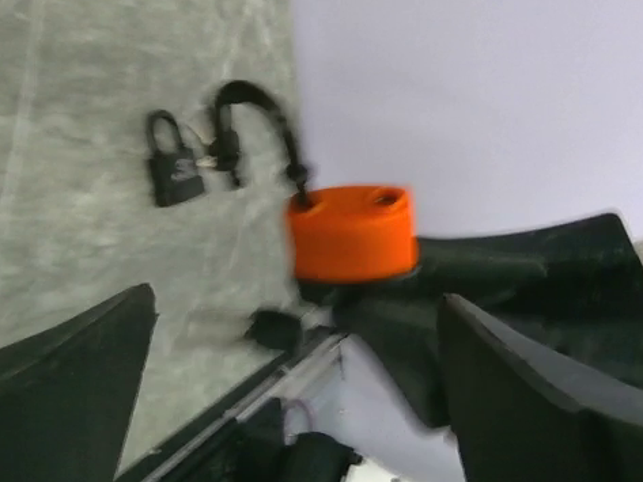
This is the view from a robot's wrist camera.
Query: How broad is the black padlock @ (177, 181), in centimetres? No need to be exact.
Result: 4 centimetres
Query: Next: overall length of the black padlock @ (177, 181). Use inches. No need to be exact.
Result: 4 inches
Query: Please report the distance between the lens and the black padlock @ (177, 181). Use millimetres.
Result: 497 millimetres
